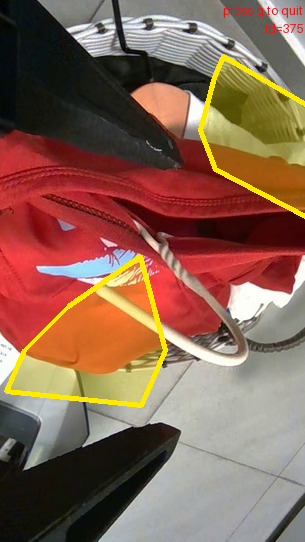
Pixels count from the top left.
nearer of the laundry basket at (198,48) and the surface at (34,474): the surface at (34,474)
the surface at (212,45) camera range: 34 centimeters
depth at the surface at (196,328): 38 centimeters
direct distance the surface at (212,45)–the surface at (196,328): 29 centimeters
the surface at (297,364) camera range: 100 centimeters
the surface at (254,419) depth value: 102 centimeters
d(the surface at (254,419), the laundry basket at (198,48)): 99 centimeters
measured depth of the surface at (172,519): 104 centimeters
